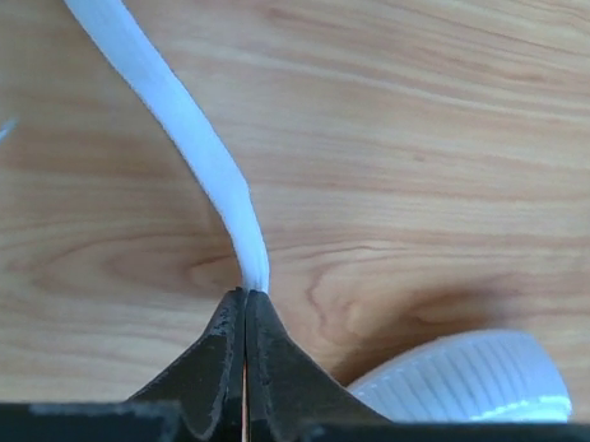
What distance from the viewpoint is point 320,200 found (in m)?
0.152

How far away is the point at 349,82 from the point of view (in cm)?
13.8

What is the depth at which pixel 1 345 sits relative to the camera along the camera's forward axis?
0.438 ft

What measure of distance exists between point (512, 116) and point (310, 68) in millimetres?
69

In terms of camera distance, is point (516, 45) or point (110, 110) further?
point (516, 45)

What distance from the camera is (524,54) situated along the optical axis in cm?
15.7

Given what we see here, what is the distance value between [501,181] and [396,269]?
42mm

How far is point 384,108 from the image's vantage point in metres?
0.147

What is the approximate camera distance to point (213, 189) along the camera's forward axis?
0.134 m

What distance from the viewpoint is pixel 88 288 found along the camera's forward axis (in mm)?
136

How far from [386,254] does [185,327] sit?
65mm

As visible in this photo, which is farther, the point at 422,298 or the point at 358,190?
the point at 422,298

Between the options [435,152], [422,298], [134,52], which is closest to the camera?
[134,52]

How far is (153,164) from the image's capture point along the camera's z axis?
0.128 meters

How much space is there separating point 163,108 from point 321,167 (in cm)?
4.6

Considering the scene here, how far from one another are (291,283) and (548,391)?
9.0cm

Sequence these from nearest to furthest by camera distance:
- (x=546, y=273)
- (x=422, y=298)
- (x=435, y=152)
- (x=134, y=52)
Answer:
1. (x=134, y=52)
2. (x=435, y=152)
3. (x=422, y=298)
4. (x=546, y=273)

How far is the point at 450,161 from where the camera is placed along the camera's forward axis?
6.48 inches

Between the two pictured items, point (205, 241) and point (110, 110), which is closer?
point (110, 110)

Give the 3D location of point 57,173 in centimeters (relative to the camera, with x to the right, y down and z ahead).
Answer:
(-5.3, -1.1, 11.9)

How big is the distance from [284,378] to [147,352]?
0.078 metres

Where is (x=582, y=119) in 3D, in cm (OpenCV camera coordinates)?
(8.9, -3.1, 17.8)

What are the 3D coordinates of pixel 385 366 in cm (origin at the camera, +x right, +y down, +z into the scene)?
(2.9, 4.7, 17.9)
